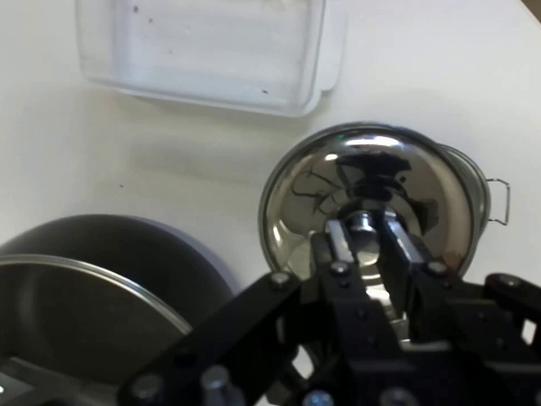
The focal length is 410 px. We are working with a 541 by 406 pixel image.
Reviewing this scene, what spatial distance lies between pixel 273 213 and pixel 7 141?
28.3 centimetres

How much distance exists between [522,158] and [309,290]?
0.881 ft

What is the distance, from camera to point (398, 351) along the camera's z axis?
86mm

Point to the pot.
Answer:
(480, 192)

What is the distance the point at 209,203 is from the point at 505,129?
0.793 ft

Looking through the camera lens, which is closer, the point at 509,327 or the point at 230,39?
the point at 509,327

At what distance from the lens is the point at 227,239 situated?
1.198 feet

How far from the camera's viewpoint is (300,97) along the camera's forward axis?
0.312 meters

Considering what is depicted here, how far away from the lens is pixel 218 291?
1.125 feet

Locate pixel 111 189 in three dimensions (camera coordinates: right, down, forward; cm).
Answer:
(-13.7, -1.2, 36.4)

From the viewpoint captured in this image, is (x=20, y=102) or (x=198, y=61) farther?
(x=20, y=102)

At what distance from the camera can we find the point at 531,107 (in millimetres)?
298

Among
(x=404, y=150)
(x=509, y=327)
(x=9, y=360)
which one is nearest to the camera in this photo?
(x=509, y=327)

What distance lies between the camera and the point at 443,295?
0.366 ft

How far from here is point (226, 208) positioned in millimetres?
356

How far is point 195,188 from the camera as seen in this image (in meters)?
0.354

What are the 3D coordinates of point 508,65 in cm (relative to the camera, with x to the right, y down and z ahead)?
(17.1, -9.9, 29.1)

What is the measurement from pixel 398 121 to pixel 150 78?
0.639ft

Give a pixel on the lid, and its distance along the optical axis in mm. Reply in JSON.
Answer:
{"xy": [308, 180], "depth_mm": 192}
